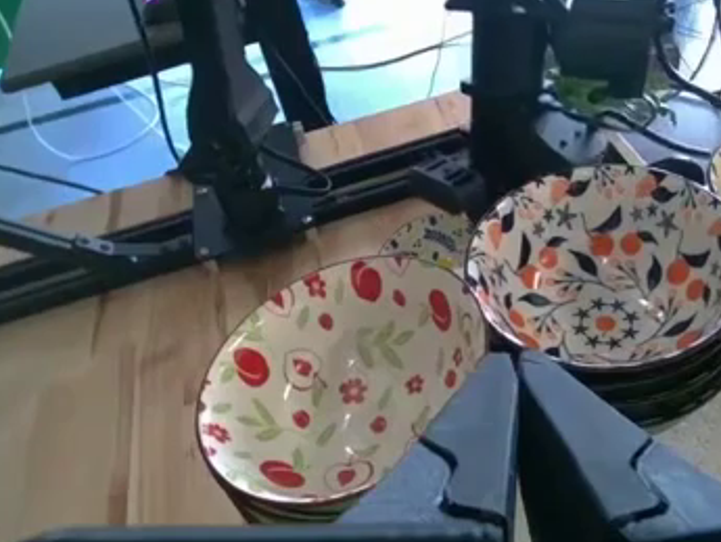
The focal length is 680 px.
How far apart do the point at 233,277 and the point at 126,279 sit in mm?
116

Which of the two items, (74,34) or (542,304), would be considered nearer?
(542,304)

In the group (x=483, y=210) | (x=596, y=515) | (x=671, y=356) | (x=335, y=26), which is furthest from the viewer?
(x=335, y=26)

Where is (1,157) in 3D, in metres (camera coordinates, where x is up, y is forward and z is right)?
(0.446, 2.872, -1.399)

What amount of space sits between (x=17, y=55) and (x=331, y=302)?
98.1cm

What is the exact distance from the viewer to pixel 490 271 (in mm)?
306

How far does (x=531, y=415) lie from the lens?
8.4 cm

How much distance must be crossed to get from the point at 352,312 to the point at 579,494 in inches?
10.04

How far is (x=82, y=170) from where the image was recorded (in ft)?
8.74

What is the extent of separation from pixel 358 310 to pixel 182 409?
337 millimetres

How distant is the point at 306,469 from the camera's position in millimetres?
286

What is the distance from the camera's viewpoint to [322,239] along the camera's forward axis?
0.72 metres

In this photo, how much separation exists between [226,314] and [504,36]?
1.227 feet

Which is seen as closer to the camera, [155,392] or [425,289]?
[425,289]

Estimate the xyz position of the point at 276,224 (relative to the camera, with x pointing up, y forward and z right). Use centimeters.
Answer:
(4.8, 72.2, -8.4)

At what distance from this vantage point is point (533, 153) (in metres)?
0.51

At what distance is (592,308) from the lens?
31.9 centimetres

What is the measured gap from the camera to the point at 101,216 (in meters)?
0.84

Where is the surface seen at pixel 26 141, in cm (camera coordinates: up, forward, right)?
(52.6, 293.4, -133.6)

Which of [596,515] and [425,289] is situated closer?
[596,515]

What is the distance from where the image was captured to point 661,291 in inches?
12.14

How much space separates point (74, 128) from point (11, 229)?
8.020ft

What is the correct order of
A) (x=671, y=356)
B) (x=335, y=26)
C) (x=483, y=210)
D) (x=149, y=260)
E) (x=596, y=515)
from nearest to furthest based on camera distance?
(x=596, y=515)
(x=671, y=356)
(x=483, y=210)
(x=149, y=260)
(x=335, y=26)
